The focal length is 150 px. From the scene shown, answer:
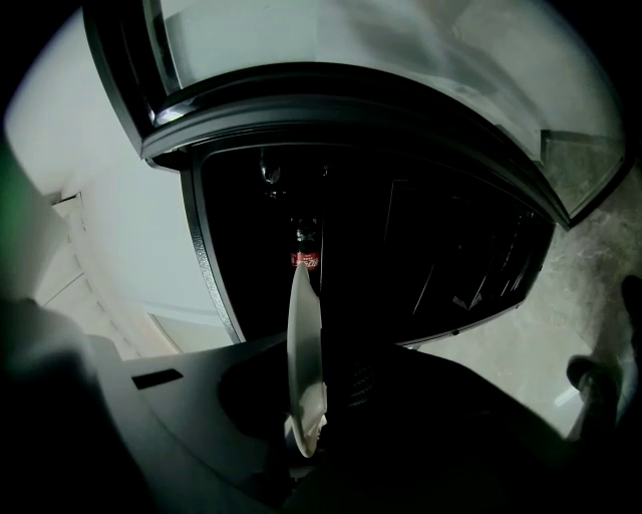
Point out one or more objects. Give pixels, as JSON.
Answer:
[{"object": "plate", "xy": [303, 332]}]

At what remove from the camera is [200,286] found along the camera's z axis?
631 mm

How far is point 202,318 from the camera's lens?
74.8 cm
